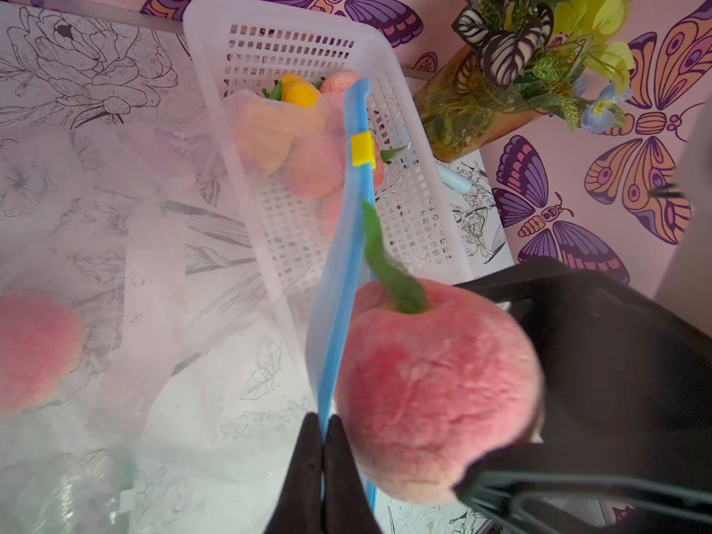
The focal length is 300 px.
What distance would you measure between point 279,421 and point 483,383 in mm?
298

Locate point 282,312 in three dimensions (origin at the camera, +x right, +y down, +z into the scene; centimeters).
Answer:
(-6.2, 3.5, 24.3)

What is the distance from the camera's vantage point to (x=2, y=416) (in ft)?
0.665

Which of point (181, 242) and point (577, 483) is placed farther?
point (181, 242)

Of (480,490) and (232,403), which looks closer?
(480,490)

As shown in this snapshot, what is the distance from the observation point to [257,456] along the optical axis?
0.307m

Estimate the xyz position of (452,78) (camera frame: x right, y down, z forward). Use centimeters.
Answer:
(15.4, -28.9, 50.5)

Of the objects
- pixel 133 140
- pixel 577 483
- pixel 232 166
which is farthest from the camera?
pixel 133 140

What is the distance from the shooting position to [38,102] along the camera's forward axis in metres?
0.246

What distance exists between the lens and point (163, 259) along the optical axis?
286mm

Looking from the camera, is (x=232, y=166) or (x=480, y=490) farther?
(x=232, y=166)

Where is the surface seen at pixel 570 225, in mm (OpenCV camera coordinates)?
(402, -75, 615)

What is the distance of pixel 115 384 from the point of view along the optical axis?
0.247 metres

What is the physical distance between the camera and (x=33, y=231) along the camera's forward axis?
230 mm

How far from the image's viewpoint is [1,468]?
0.198 meters

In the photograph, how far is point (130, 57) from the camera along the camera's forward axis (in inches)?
11.82

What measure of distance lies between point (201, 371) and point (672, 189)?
0.704 m

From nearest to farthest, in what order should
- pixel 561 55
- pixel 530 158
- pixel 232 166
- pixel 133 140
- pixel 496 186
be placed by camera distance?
1. pixel 232 166
2. pixel 133 140
3. pixel 561 55
4. pixel 530 158
5. pixel 496 186

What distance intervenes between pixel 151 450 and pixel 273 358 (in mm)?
134

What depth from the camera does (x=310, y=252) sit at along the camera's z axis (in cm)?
38.4

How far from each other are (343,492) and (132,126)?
0.372 m

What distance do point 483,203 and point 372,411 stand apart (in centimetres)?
63.1

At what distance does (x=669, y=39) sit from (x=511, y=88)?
25.6cm
